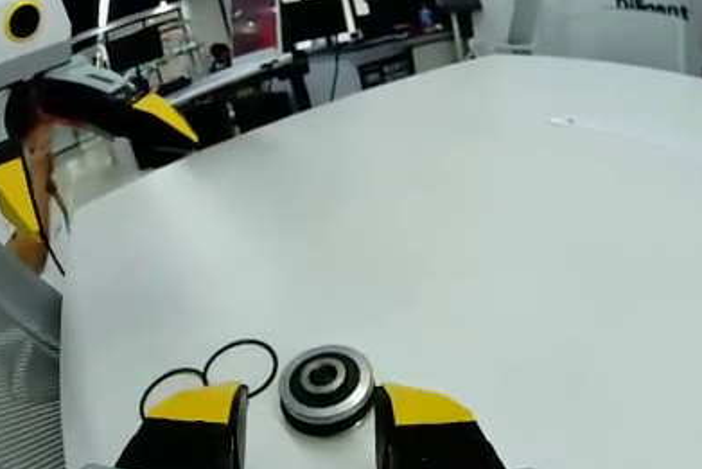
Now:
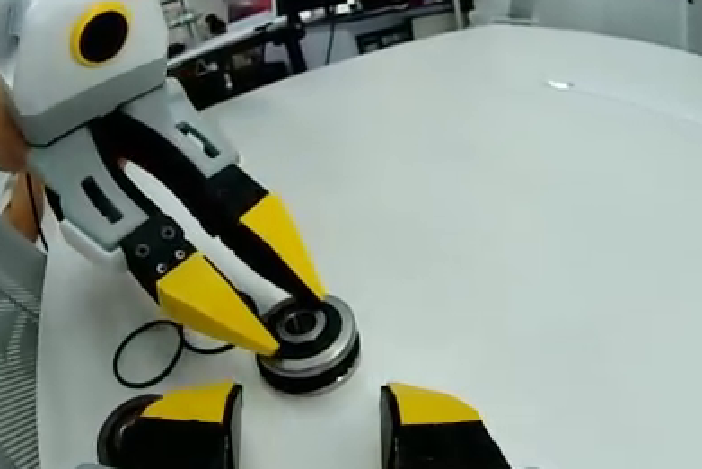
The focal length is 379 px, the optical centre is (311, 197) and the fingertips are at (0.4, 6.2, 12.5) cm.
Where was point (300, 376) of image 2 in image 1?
[320, 423]
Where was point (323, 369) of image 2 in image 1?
[342, 417]
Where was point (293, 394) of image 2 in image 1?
[313, 437]
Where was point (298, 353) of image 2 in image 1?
[319, 402]
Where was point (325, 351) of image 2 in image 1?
[344, 401]
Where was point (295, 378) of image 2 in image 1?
[315, 424]
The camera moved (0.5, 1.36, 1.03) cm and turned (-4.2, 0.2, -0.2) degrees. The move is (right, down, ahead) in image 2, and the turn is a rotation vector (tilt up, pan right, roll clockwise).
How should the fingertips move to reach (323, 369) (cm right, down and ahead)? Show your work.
In image 1: (342, 417)
Lens distortion: too large to triangulate
Depth by eye ≈ 13.1 cm
Right of the camera ≈ 0.4 cm
Down from the camera ≈ 6.4 cm
Offset = (right, down, depth) − fingertips = (0.4, 6.4, 13.1) − (0.4, 6.2, 12.5) = (0.0, 0.2, 0.6) cm
Between the fingers? maybe
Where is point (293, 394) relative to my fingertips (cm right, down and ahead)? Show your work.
In image 1: (313, 437)
Lens distortion: too large to triangulate
Depth by eye ≈ 13.7 cm
Right of the camera ≈ -0.7 cm
Down from the camera ≈ 7.9 cm
Offset = (right, down, depth) − fingertips = (-0.7, 7.9, 13.7) − (0.4, 6.2, 12.5) = (-1.1, 1.7, 1.2) cm
Between the fingers? maybe
